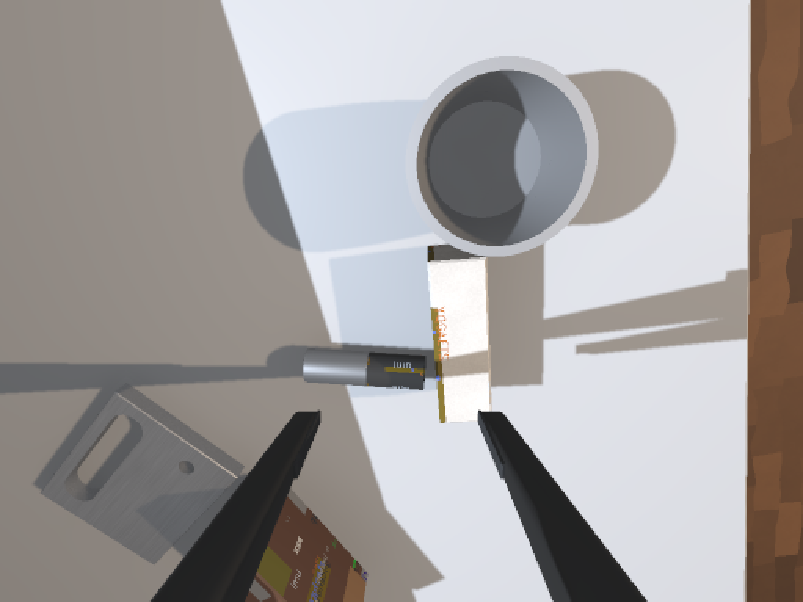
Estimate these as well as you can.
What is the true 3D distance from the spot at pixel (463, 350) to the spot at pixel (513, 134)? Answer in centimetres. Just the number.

7.6

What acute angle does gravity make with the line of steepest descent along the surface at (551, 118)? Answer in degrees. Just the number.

6

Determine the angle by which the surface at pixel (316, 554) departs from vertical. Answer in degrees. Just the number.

0

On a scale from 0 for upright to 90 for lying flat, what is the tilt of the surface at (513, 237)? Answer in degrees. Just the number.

3

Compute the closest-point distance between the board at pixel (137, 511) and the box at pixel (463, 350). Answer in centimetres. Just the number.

10.6

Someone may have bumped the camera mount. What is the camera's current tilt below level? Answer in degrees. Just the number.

71

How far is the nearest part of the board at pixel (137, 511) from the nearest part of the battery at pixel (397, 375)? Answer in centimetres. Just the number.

6.5

